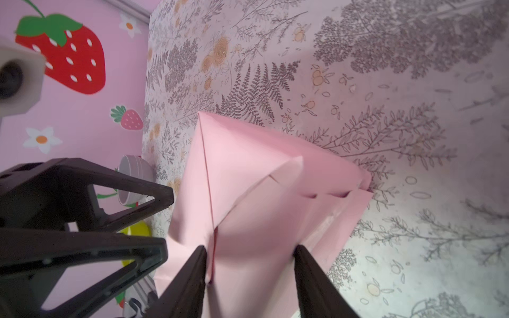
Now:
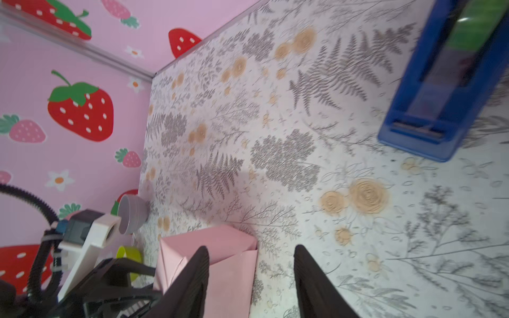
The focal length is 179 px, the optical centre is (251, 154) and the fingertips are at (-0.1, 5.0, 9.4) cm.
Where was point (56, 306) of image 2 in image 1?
out of view
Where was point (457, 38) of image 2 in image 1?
out of view
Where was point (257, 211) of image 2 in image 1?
[333, 135]
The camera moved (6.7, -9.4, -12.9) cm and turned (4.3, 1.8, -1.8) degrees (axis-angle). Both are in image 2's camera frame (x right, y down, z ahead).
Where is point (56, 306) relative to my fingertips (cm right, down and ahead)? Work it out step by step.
Match in image 1: out of view, so can't triangulate
Estimated depth ≈ 19.5 cm
Right of the camera ≈ -21.4 cm
Down from the camera ≈ 15.6 cm
From the fingertips = (right, down, depth) − fingertips = (-21.4, 15.6, 19.5) − (-0.1, 5.0, 9.4) = (-21.3, 10.6, 10.1) cm
Between the fingers? no
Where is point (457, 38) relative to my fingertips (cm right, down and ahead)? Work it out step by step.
Match in image 1: out of view, so can't triangulate
Estimated depth ≈ 13.2 cm
Right of the camera ≈ 15.3 cm
Down from the camera ≈ -8.0 cm
From the fingertips = (right, down, depth) − fingertips = (15.3, -8.0, 13.2) − (-0.1, 5.0, 9.4) = (15.4, -13.0, 3.8) cm
Between the fingers? no
